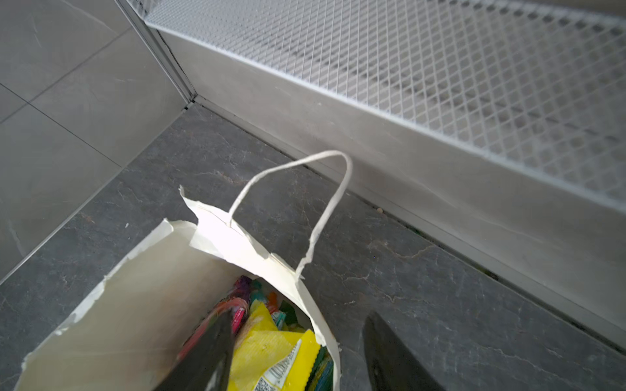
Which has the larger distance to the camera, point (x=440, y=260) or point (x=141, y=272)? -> point (x=440, y=260)
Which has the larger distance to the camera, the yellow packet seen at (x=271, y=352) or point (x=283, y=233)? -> point (x=283, y=233)
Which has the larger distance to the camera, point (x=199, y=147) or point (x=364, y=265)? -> point (x=199, y=147)
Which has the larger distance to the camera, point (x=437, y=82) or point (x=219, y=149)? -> point (x=219, y=149)
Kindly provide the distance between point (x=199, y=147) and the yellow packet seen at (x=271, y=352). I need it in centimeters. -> 49.5
